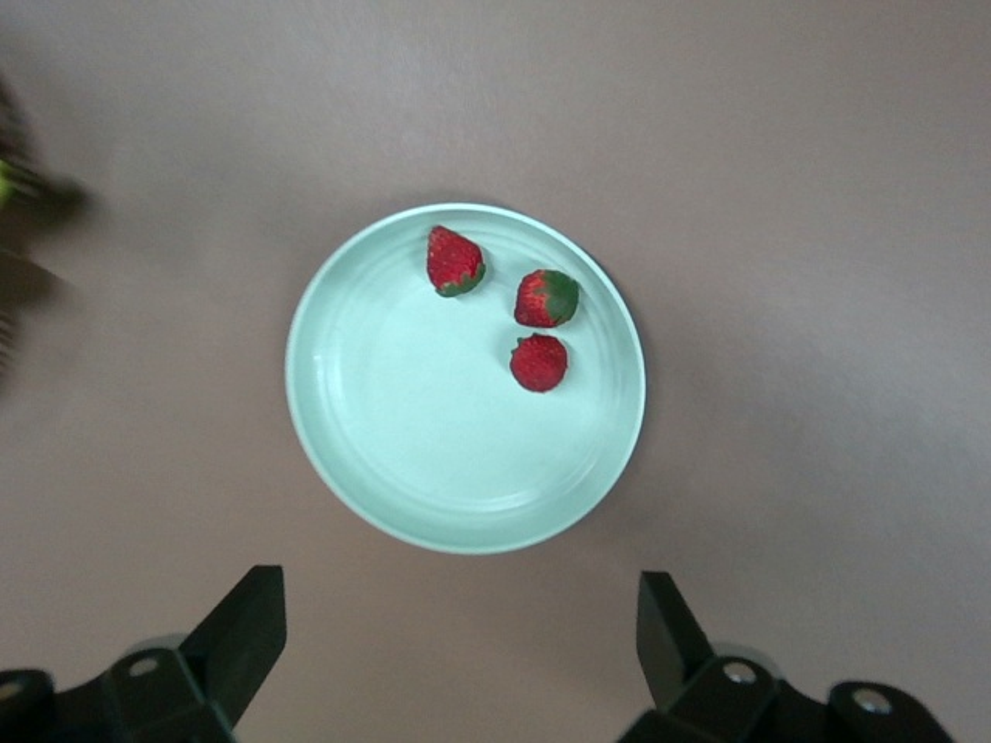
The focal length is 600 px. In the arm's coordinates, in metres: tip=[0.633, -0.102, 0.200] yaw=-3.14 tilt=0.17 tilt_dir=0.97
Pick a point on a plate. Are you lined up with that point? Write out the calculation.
Plate: pixel (403, 465)
Spot straight below the gripper: (514, 410)
Error right in the picture ~ -0.068 m
Error up in the picture ~ -0.035 m
Picture right, in the arm's axes = (cos(yaw), sin(yaw)) = (cos(-3.14), sin(-3.14)) = (-1.000, -0.002)
Picture up, in the arm's axes = (-sin(yaw), cos(yaw)) = (0.002, -1.000)
Move = error right * picture right + error up * picture up = -0.068 * (-1.000, -0.002) + (-0.035) * (0.002, -1.000) = (0.068, 0.035) m
Goal = tip + move = (0.633, -0.102) + (0.068, 0.035) = (0.701, -0.067) m
Distance to move = sqrt(0.068**2 + 0.035**2) = 0.076 m
Lined up (within 0.02 m)? 0.076 >= 0.02, so no
